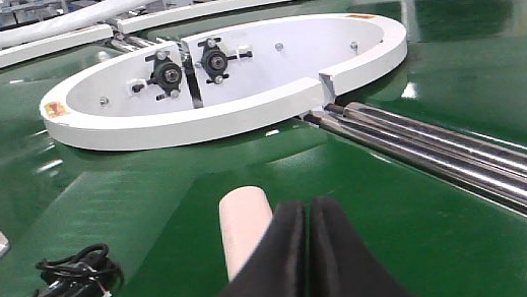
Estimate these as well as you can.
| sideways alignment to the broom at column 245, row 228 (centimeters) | left by 3.9 |
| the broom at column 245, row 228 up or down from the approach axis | down |
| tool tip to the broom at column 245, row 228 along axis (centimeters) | 19.4 |
